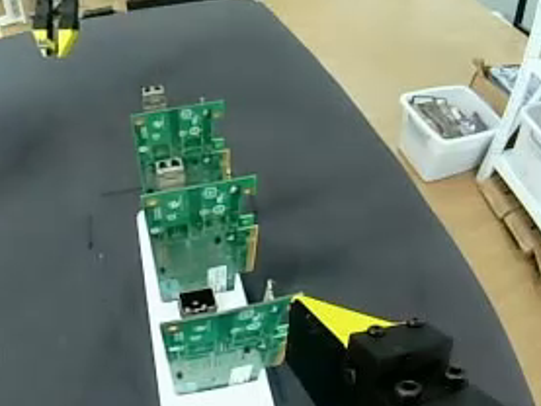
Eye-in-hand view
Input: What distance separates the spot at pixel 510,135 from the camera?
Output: approx. 55.2 in
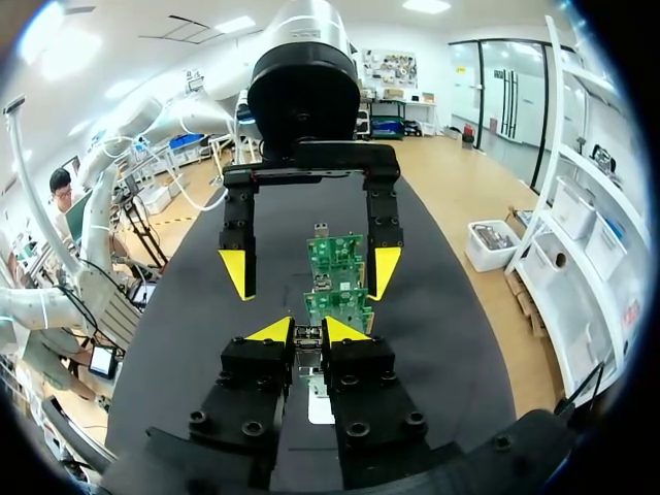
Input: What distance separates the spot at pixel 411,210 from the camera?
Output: approx. 20.2 in
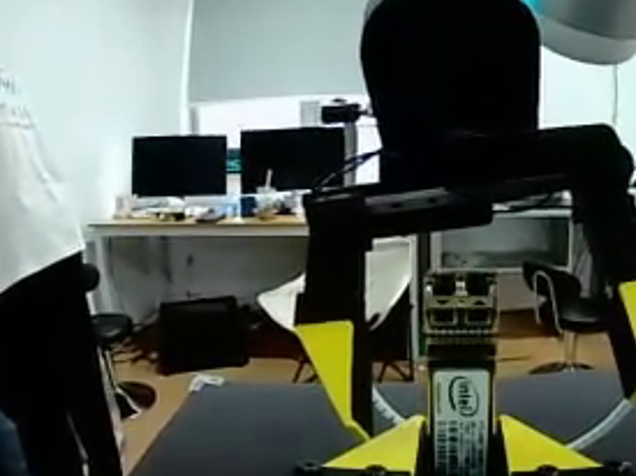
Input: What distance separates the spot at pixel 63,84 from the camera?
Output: approx. 88.6 in
